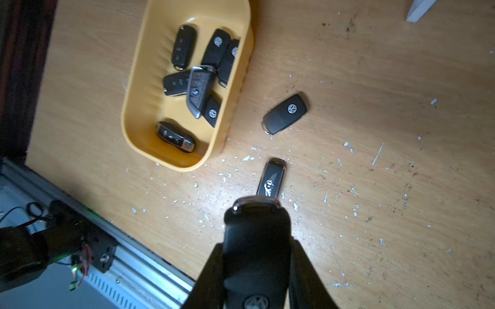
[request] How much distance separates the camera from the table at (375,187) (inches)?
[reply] It's about 9.5 in away.
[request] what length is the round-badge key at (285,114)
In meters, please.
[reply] Best guess, 0.068 m.
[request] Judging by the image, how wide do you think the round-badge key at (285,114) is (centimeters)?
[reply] My estimate is 3.4 cm.
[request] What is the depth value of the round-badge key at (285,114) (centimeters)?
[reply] Estimated at 25.3 cm.
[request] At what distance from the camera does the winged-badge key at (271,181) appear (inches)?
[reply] Roughly 10.2 in.
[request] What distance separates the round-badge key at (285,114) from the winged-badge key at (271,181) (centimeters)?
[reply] About 9.5 cm apart.
